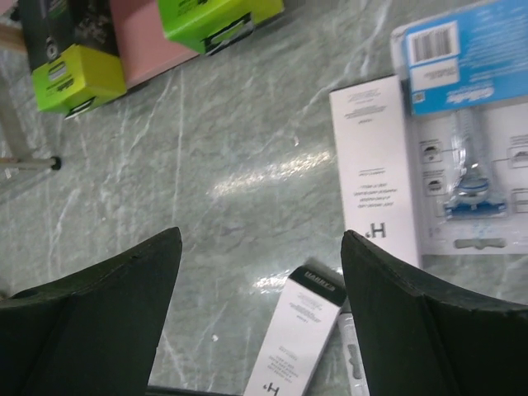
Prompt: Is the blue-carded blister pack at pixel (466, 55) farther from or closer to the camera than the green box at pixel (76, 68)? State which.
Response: closer

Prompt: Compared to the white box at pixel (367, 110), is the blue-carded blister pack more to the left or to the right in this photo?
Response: right

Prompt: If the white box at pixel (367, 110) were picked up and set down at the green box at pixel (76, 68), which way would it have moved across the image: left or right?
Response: left

